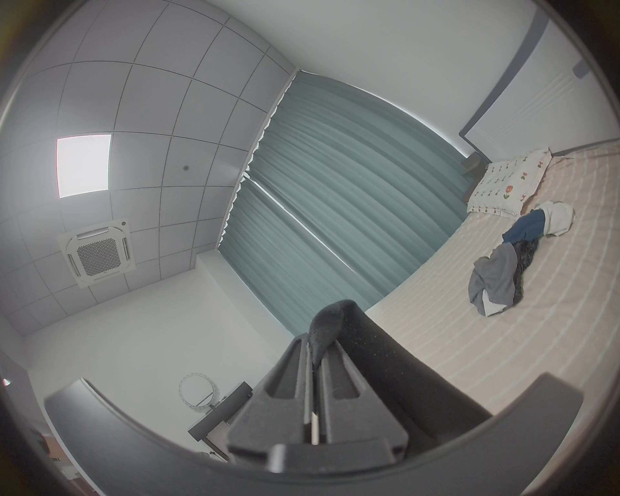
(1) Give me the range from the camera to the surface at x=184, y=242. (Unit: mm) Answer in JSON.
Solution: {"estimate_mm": 2349}
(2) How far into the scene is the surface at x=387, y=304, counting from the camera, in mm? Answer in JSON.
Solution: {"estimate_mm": 1291}
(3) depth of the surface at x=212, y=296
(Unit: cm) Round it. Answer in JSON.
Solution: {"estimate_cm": 272}
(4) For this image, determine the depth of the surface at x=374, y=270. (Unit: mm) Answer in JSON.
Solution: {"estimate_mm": 1807}
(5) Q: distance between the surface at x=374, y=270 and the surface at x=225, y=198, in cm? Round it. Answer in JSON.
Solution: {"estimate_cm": 242}
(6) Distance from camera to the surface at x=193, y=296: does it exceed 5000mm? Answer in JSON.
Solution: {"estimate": false}
